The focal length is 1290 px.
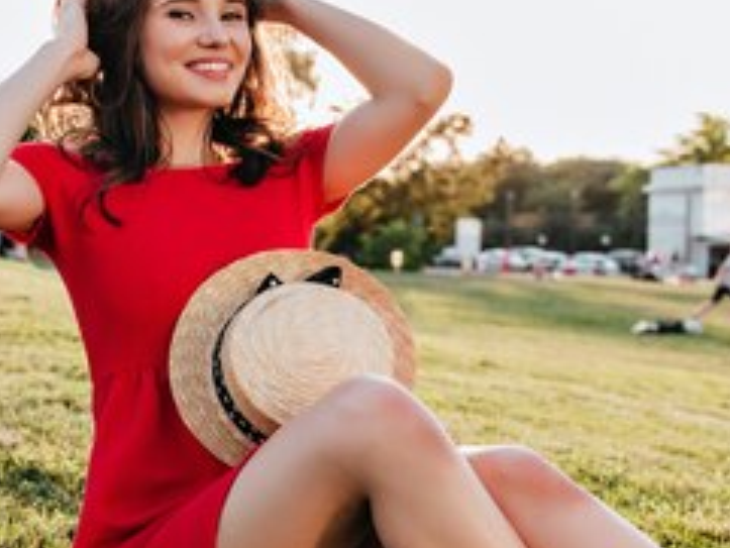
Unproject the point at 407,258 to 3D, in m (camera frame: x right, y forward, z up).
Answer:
(1.57, 49.96, 0.57)

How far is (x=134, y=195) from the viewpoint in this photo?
303 centimetres

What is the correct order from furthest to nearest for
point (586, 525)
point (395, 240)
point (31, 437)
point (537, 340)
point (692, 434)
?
point (395, 240), point (537, 340), point (692, 434), point (31, 437), point (586, 525)

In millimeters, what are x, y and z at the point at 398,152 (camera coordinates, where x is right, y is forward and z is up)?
(84, 3478, 321)

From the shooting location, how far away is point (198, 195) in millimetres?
3105

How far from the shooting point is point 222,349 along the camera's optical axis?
268 centimetres

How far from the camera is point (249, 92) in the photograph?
331 cm

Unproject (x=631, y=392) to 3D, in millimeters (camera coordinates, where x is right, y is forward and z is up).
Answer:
(2154, 10748, -968)

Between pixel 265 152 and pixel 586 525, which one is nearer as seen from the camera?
pixel 586 525

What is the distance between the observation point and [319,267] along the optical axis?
2881mm

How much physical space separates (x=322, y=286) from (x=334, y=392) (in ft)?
1.44

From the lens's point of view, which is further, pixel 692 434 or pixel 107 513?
pixel 692 434

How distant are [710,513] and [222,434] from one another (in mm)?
2881

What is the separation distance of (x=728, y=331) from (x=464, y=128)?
27875mm

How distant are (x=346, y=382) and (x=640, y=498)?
306cm

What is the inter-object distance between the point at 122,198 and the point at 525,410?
5384mm

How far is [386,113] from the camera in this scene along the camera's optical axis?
10.8 ft

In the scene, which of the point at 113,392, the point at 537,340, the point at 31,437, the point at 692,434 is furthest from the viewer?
the point at 537,340

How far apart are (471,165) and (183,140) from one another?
49.4m

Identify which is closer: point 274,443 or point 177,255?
point 274,443

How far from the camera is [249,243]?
309cm

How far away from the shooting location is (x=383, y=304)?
2940mm

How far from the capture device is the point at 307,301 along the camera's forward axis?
273 cm
